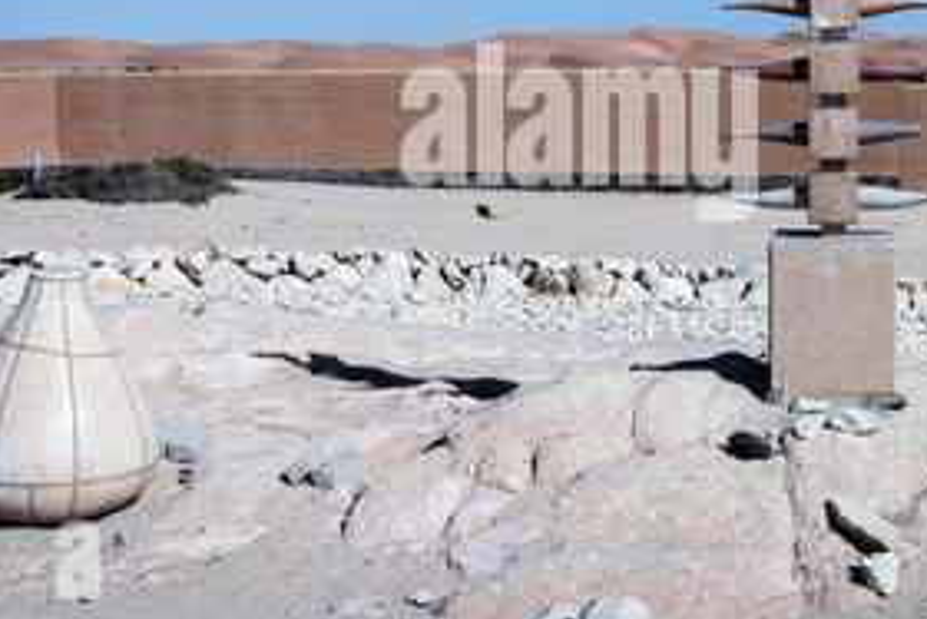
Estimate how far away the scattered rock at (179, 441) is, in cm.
548.6
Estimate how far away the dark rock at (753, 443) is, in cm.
484.0
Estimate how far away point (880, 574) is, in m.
4.102
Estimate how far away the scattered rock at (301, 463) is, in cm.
511.9
